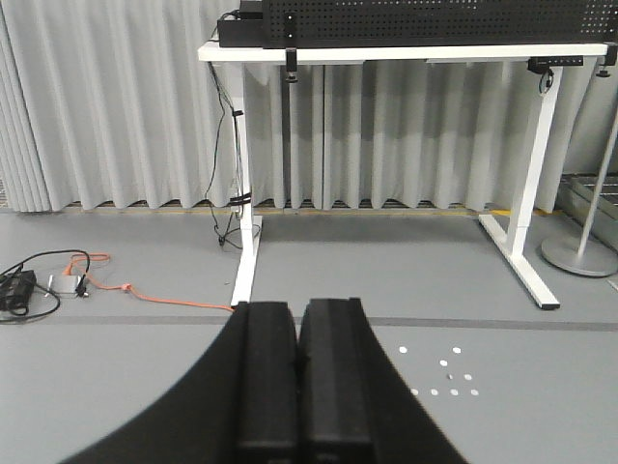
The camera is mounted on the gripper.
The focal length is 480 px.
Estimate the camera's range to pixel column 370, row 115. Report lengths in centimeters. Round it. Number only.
211
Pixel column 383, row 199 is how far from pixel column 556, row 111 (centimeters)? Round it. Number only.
82
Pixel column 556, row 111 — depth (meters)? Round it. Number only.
2.05
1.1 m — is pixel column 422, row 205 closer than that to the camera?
no
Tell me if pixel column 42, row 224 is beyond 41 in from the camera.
yes
